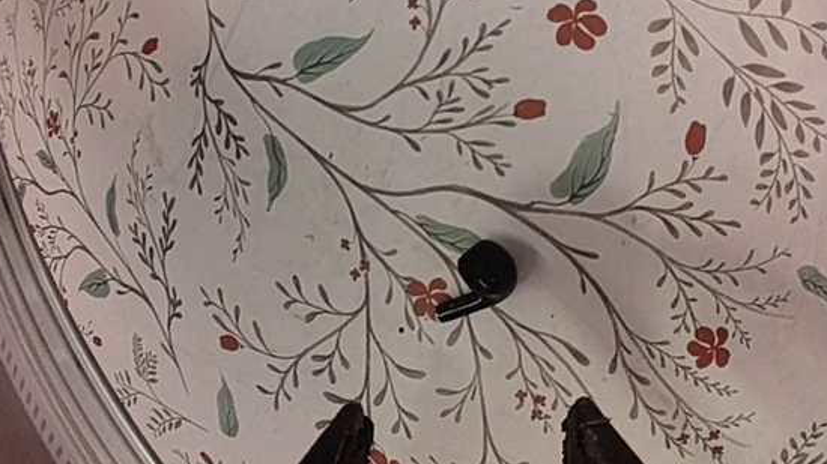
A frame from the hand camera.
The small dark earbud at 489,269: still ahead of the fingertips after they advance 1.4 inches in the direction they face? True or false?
True
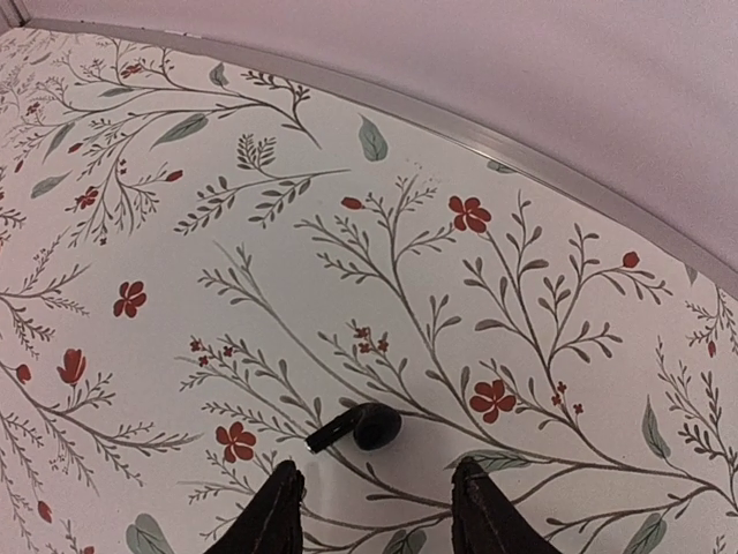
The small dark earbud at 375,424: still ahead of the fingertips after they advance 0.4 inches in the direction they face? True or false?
True
